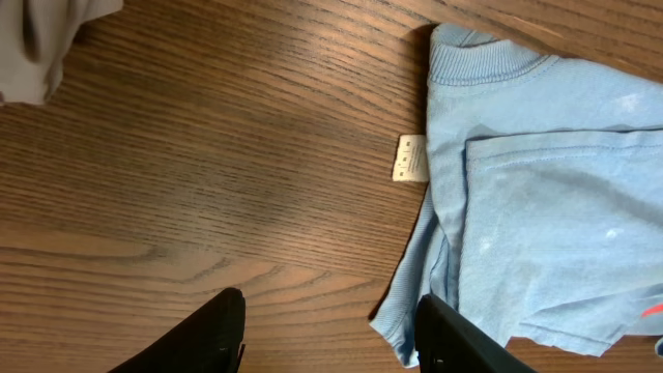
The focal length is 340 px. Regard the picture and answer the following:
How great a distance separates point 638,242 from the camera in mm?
209

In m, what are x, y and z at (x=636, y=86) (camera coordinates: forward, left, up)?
(0.176, -0.161, 0.053)

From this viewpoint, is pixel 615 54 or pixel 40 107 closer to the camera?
pixel 40 107

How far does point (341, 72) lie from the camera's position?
16.0cm

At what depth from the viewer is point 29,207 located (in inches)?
6.49

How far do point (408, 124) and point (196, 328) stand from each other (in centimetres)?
14.1

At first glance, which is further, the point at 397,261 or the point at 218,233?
the point at 397,261

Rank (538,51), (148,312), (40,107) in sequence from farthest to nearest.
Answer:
(148,312)
(538,51)
(40,107)

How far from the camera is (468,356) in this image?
0.204 feet

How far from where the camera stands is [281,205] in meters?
0.185

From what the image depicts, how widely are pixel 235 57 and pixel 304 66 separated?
0.031 meters

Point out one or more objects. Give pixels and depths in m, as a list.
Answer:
- small white label (410, 161): 0.184 m

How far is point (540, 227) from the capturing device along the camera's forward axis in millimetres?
189

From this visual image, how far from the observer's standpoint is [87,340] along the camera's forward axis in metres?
0.204

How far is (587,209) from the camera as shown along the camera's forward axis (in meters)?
0.192

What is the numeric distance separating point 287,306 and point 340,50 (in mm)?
156

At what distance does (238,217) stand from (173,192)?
0.035 meters

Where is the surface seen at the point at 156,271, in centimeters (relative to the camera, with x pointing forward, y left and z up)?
(19.1, 10.1, -4.8)
